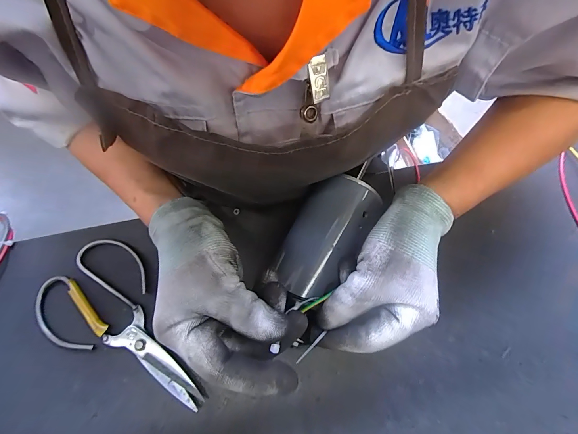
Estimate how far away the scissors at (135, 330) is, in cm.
31.4
